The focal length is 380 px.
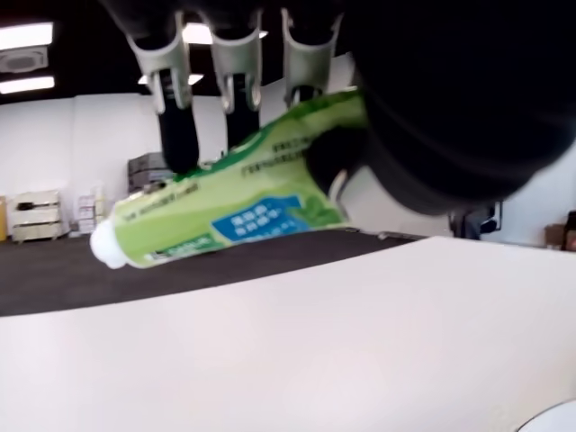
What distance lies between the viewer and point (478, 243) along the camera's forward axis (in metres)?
0.863

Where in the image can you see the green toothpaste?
[226, 209]
